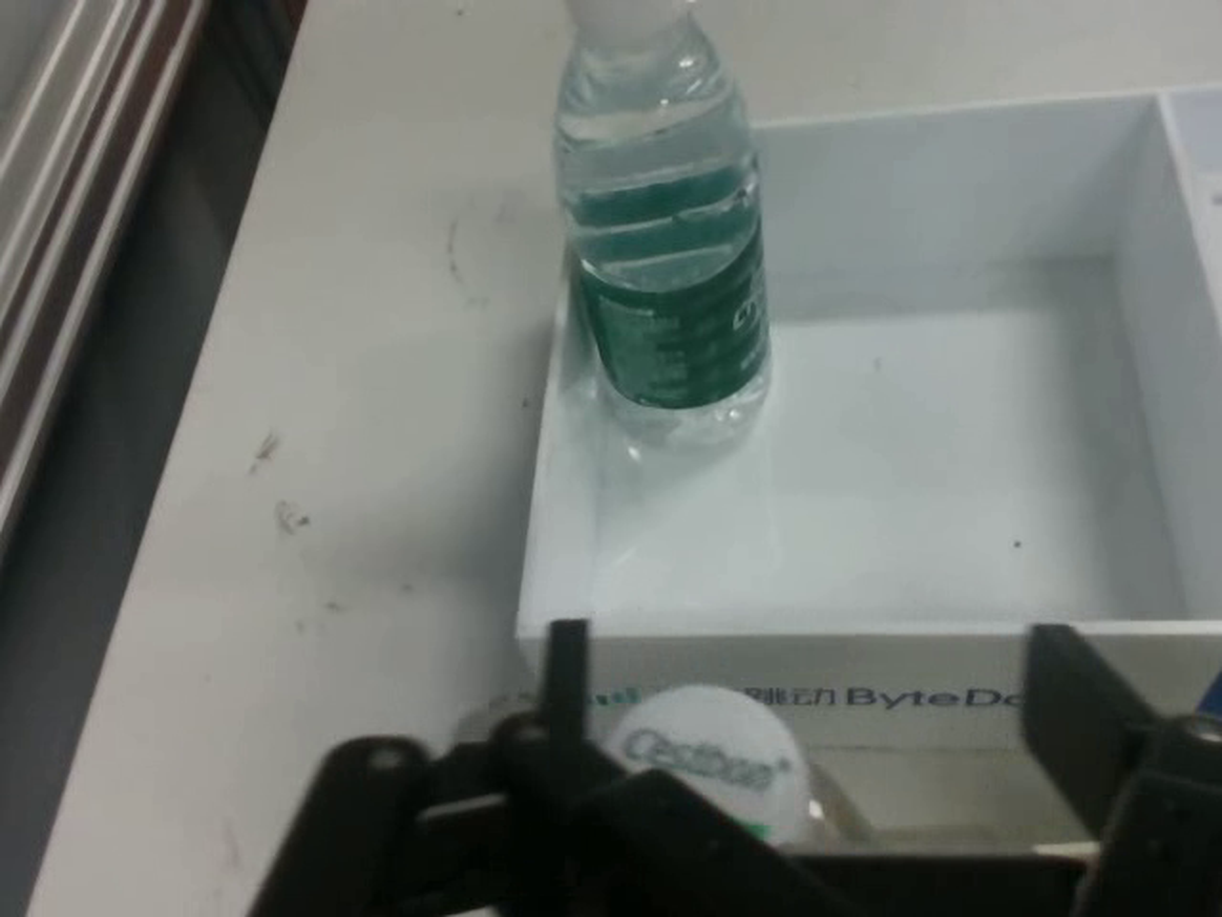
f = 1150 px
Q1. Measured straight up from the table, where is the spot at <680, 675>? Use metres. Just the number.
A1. 0.053

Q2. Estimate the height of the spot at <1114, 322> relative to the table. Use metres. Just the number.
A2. 0.000

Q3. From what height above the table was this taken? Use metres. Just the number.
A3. 0.352

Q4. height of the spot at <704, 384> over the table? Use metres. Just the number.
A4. 0.046

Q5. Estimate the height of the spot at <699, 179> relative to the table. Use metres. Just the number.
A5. 0.129

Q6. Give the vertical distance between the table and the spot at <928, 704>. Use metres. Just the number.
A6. 0.036

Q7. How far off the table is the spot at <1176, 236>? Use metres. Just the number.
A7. 0.060

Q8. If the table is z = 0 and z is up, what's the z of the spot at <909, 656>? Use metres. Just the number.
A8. 0.067

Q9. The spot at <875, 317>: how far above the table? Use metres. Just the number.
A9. 0.000

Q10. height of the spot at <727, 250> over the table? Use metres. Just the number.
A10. 0.101

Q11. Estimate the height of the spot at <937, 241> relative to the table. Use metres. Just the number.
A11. 0.019

